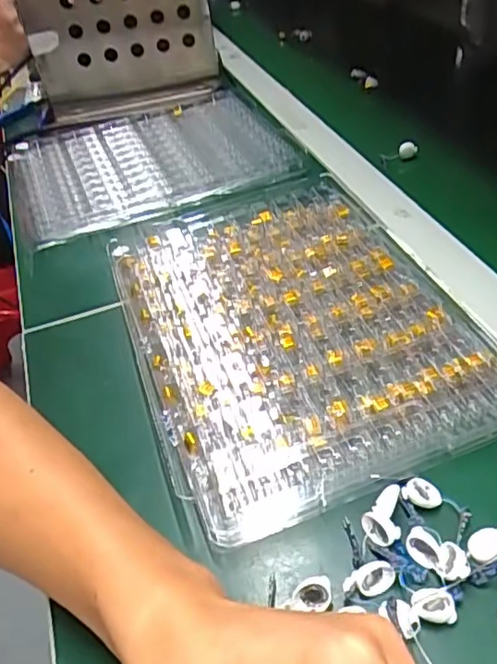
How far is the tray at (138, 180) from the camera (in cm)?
61.0
